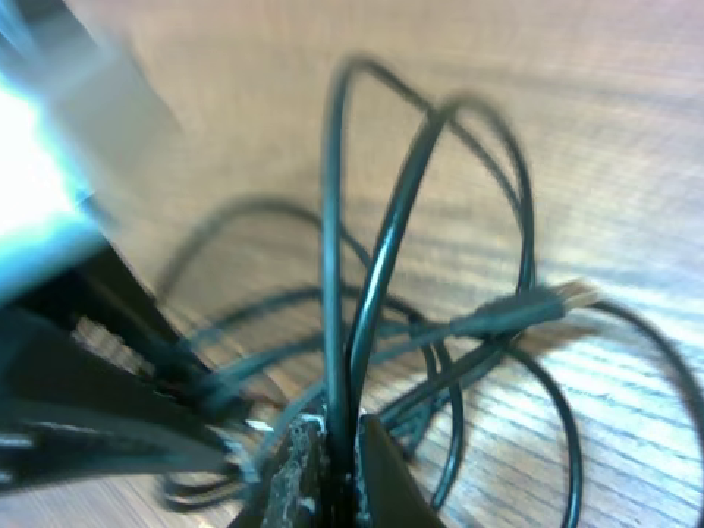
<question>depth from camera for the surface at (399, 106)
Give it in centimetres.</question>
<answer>~29.4 centimetres</answer>
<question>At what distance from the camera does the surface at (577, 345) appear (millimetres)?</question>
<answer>~202 millimetres</answer>
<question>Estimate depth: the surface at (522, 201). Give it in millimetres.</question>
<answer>~237 millimetres</answer>
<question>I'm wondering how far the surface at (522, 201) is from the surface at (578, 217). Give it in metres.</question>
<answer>~0.027 metres</answer>
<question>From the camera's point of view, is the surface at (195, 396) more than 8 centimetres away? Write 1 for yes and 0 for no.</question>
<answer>1</answer>
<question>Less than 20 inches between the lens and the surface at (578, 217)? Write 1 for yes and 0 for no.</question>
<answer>1</answer>
